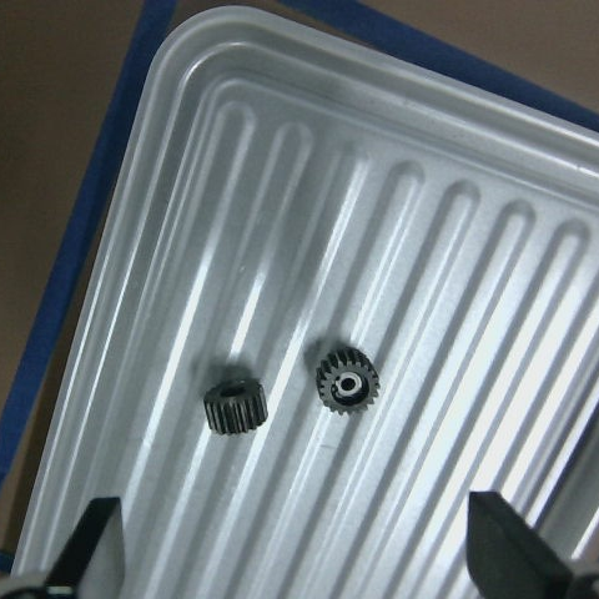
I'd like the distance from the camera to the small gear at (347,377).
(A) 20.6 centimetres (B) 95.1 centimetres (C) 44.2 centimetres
A
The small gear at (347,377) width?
2.1 centimetres
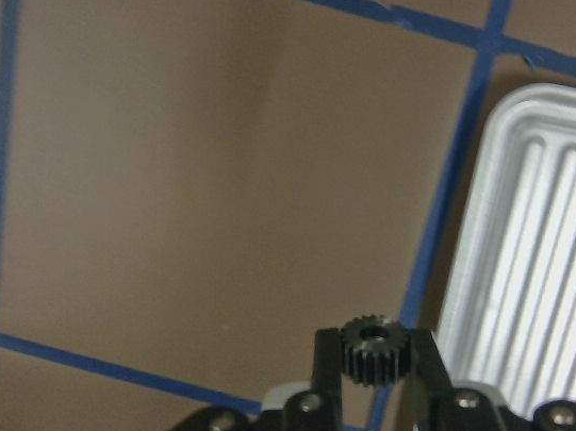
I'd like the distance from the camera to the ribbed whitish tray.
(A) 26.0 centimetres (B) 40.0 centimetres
A
